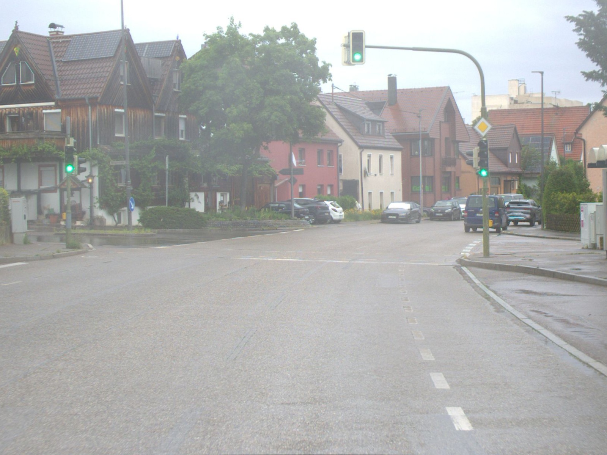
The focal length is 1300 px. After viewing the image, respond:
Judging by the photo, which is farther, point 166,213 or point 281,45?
point 281,45

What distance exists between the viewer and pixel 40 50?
6502 cm

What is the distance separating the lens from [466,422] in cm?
944

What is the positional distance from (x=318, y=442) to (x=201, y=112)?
5754cm

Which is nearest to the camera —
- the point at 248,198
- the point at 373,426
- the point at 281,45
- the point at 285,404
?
the point at 373,426

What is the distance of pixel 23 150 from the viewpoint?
63.1 m

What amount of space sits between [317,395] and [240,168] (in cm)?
6423

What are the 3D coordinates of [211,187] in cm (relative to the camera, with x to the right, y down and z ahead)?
(-515, -224, 7259)

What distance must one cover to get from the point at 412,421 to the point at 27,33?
58422mm

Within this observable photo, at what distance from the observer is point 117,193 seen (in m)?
63.7

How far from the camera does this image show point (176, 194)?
68765 millimetres

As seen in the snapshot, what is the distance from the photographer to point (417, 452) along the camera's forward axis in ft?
27.4

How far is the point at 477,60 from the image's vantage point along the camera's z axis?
124 ft

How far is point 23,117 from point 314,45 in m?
15.3

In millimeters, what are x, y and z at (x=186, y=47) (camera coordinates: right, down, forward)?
(-6336, -9665, 70050)

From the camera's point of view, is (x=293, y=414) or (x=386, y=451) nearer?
(x=386, y=451)

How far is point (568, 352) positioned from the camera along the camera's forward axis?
14059 millimetres

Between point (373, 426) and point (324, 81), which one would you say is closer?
point (373, 426)

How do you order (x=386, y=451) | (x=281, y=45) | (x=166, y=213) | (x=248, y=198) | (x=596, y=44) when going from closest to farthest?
(x=386, y=451) < (x=596, y=44) < (x=166, y=213) < (x=281, y=45) < (x=248, y=198)

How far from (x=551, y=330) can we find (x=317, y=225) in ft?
174

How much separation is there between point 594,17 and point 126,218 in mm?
42666

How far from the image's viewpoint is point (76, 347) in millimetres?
13774

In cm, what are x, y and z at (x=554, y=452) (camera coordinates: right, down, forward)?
(158, 141, 822)
